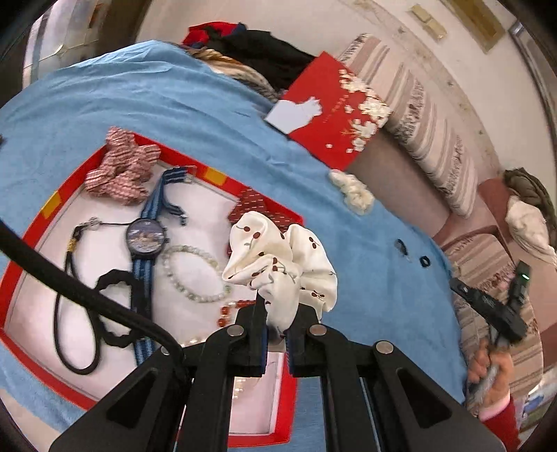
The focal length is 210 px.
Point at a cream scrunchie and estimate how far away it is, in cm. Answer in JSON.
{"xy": [289, 267], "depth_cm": 9.1}
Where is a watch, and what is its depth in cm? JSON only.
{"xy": [146, 234], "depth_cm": 16.0}
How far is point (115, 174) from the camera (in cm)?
15.6
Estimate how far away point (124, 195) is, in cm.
15.8
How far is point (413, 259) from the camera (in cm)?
52.1
